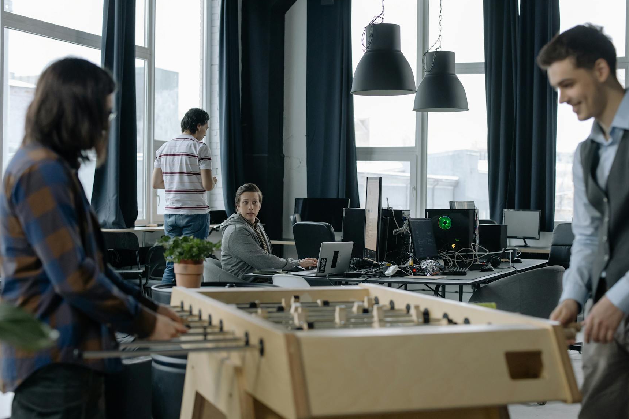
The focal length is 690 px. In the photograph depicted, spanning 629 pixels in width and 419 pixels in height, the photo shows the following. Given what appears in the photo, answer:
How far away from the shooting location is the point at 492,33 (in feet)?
24.7

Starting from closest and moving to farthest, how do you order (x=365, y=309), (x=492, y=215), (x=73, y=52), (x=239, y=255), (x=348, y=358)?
(x=348, y=358)
(x=365, y=309)
(x=239, y=255)
(x=73, y=52)
(x=492, y=215)

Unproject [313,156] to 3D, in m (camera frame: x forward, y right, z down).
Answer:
(8.30, -0.01, -0.64)

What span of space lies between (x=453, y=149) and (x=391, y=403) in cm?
703

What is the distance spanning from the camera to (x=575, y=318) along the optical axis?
1.85 m

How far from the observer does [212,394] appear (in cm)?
179

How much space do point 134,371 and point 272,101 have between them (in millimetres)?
6060

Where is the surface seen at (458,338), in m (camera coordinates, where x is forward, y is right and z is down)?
(1.38, 0.29, 0.26)

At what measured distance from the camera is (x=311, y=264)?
4.36 metres

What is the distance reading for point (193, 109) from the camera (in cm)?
517

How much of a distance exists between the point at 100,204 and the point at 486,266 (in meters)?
3.58

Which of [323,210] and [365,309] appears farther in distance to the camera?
[323,210]

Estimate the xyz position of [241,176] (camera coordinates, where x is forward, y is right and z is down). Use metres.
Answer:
(7.90, -0.83, -0.38)

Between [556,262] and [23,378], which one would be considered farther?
[556,262]

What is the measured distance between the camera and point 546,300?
358 cm

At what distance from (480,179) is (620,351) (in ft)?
20.8

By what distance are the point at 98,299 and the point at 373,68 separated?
376 centimetres

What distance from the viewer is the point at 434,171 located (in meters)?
8.19

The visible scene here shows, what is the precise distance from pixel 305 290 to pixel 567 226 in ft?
16.6

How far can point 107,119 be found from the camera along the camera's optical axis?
1.47 m

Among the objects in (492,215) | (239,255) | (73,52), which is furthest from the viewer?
(492,215)

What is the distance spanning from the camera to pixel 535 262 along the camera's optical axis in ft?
17.4

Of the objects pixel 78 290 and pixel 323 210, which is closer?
pixel 78 290
